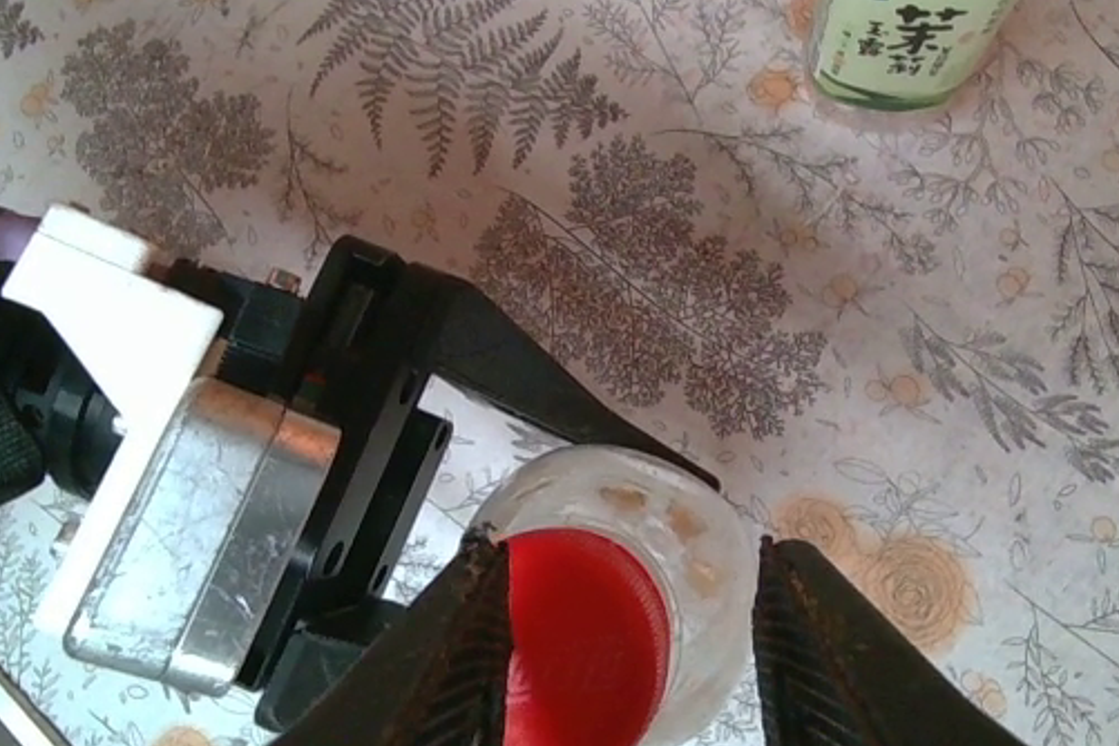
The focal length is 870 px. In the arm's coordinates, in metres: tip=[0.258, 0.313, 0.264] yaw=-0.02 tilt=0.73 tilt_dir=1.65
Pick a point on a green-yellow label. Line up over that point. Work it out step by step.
Green-yellow label: pixel (912, 34)
Where the gripper would land: (644, 577)
Gap right in the picture ≈ 0.081 m
Gap up in the picture ≈ 0.159 m
Picture right, in the arm's axes = (cos(yaw), sin(yaw)) = (cos(-0.02), sin(-0.02)) = (1.000, -0.020)
Picture up, in the arm's axes = (-sin(yaw), cos(yaw)) = (0.020, 1.000)
Move = gap right * picture right + gap up * picture up = 0.081 * (1.000, -0.020) + 0.159 * (0.020, 1.000) = (0.084, 0.157) m
Target = tip + move = (0.258, 0.313) + (0.084, 0.157) = (0.342, 0.470) m
Distance to move = sqrt(0.084^2 + 0.157^2) = 0.178 m
Already lined up (within 0.02 m)? 0.178 >= 0.02, so no
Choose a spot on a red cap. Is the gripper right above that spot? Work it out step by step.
Red cap: pixel (590, 657)
Where the gripper would land: (644, 577)
Gap right in the picture ≈ -0.007 m
Gap up in the picture ≈ -0.010 m
Picture right, in the arm's axes = (cos(yaw), sin(yaw)) = (cos(-0.02), sin(-0.02)) = (1.000, -0.020)
Picture up, in the arm's axes = (-sin(yaw), cos(yaw)) = (0.020, 1.000)
Move = gap right * picture right + gap up * picture up = -0.007 * (1.000, -0.020) + (-0.010) * (0.020, 1.000) = (-0.007, -0.010) m
Target = tip + move = (0.258, 0.313) + (-0.007, -0.010) = (0.251, 0.303) m
Distance to move = sqrt((-0.007)^2 + (-0.010)^2) = 0.012 m
Lined up (within 0.02 m)? 0.012 < 0.02, so yes
